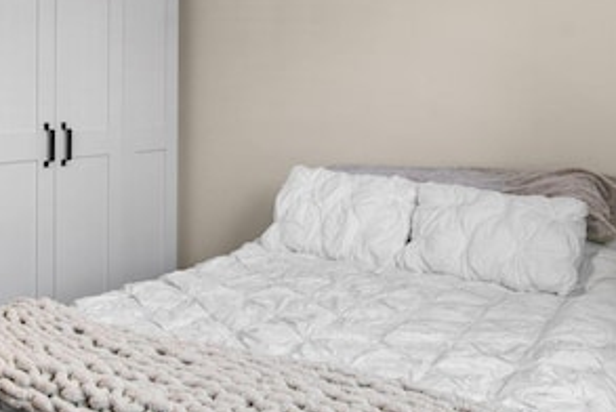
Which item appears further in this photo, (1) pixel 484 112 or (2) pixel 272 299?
(1) pixel 484 112

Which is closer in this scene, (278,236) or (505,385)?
(505,385)

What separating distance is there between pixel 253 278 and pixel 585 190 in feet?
3.88

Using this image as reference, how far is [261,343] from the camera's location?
5.79ft

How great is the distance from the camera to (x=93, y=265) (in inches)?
129

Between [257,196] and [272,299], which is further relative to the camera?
[257,196]

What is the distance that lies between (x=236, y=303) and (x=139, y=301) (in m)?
0.27

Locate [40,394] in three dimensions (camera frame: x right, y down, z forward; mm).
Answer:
(-486, 337, 1366)

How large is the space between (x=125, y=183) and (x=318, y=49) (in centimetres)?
111

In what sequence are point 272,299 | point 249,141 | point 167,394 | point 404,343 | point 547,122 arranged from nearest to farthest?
point 167,394 < point 404,343 < point 272,299 < point 547,122 < point 249,141

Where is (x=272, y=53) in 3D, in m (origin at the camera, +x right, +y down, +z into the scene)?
(-0.17, -0.73, 3.36)

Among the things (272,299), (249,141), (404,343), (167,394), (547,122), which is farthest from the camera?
(249,141)

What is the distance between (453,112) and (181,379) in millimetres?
1855

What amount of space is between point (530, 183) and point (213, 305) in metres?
1.25

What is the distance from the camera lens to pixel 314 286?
228cm

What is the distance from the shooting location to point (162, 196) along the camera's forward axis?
11.9 ft

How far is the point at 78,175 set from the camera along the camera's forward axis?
124 inches

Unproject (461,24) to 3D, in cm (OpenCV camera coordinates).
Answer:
(63, -75, 285)

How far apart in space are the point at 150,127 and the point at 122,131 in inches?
7.0

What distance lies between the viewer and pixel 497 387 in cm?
151

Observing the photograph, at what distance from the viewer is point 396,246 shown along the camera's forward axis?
101 inches

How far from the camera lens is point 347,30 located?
10.3ft

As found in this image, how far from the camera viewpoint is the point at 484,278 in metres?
2.33
